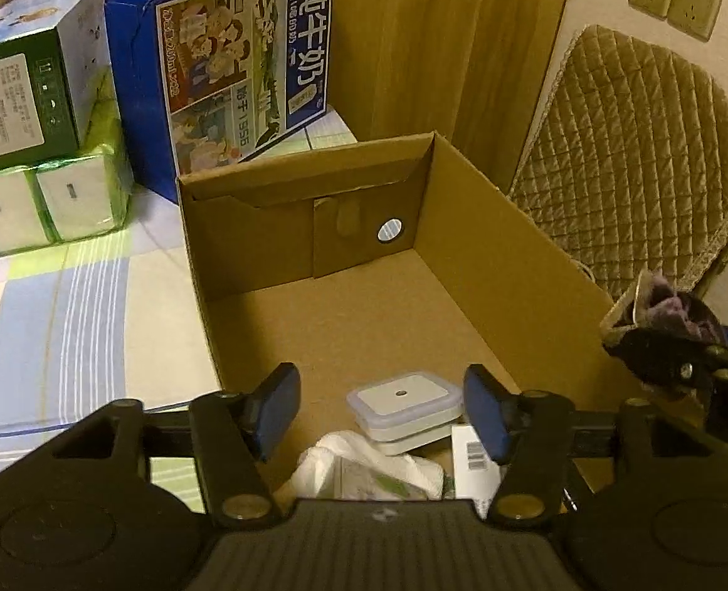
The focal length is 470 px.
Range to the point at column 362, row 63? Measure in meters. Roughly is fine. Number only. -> 0.66
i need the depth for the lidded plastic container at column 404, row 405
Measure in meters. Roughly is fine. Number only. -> 0.29
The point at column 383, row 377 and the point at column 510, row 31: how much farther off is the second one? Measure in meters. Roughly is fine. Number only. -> 0.35
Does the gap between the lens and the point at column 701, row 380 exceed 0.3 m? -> nope
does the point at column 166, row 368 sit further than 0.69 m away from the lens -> nope
